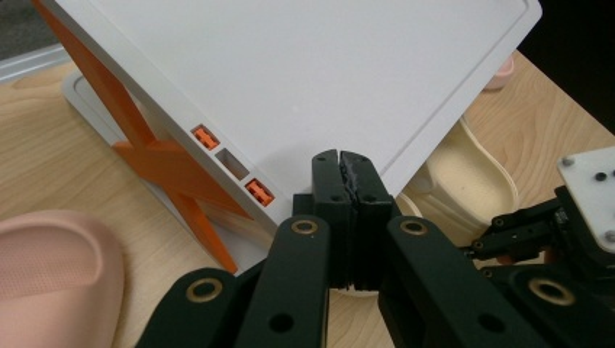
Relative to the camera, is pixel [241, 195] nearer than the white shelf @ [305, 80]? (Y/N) Y
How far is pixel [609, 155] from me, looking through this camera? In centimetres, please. I'd estimate 16.5 cm.
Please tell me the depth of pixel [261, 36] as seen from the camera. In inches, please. About 5.0 in from the camera.
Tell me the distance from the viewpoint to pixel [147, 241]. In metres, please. Around 0.246 m.
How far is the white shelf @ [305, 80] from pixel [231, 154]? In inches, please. Looks like 1.8 in.
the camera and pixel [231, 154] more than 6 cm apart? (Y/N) Y
